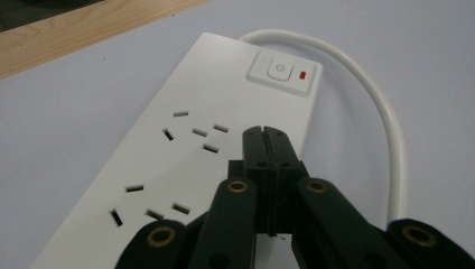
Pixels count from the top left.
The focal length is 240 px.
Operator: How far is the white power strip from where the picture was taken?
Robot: The white power strip is at a depth of 14.2 cm.
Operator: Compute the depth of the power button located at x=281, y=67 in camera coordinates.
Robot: The distance between the camera and the power button located at x=281, y=67 comes out to 14.7 cm.
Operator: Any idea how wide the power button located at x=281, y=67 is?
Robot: A grasp on the power button located at x=281, y=67 requires a jaw opening of about 1.3 cm.
